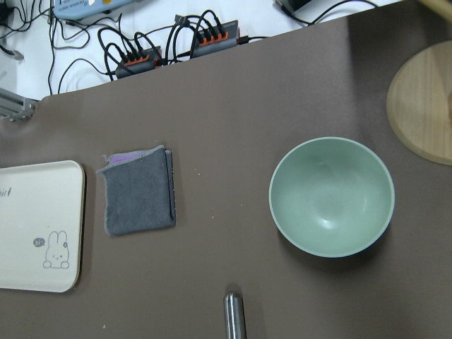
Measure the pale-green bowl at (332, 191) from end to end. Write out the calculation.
Actual size ≈ 13.3 cm
Edge pixels: (269, 197), (394, 197)
Apparent size = 394 - 269 = 125 px
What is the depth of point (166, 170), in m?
0.50
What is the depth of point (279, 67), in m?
0.47
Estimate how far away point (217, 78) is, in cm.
50.6
